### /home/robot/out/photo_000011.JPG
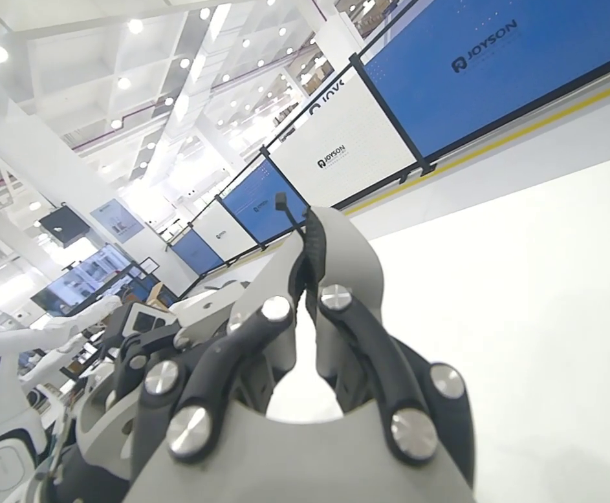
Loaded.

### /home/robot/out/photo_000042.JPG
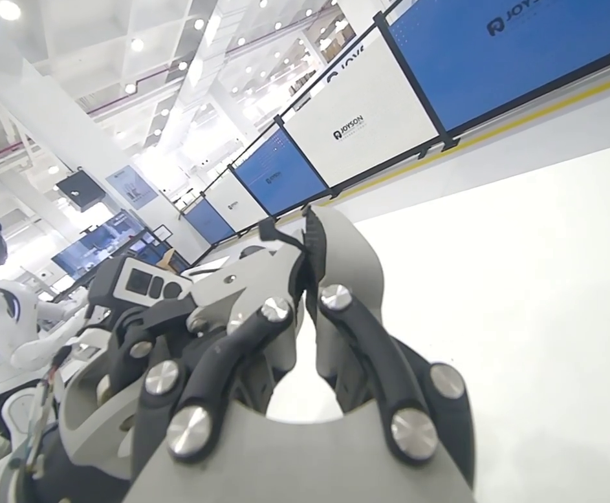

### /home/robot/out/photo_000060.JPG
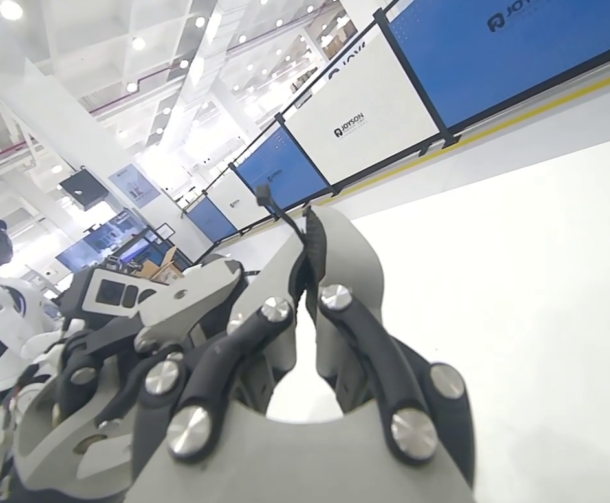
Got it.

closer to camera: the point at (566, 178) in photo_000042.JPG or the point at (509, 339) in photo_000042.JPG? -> The point at (509, 339) in photo_000042.JPG.
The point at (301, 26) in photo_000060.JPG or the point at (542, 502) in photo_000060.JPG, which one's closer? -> The point at (542, 502) in photo_000060.JPG.
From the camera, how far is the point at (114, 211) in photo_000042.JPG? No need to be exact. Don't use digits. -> Fifteen feet.
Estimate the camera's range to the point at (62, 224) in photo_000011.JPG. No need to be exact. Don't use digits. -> Fifteen feet.
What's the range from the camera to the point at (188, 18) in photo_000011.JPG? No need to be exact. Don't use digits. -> Twenty-two feet.
